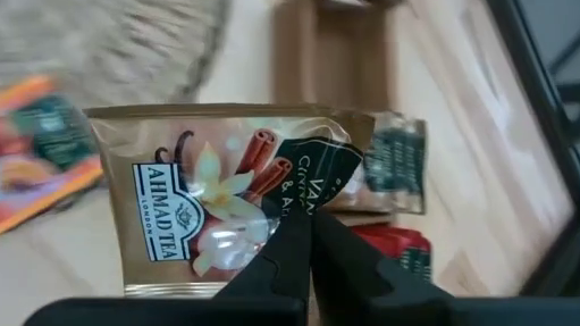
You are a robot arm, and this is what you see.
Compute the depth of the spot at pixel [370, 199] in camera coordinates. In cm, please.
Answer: Estimated at 25.5 cm.
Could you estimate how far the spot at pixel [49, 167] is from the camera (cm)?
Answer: It's 20.3 cm away.
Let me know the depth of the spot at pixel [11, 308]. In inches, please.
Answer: About 8.1 in from the camera.
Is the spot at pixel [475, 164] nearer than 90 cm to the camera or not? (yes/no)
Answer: Yes.
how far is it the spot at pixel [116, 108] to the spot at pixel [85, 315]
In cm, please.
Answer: Roughly 7.4 cm in a straight line.
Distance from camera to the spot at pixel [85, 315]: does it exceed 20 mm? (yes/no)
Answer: Yes.
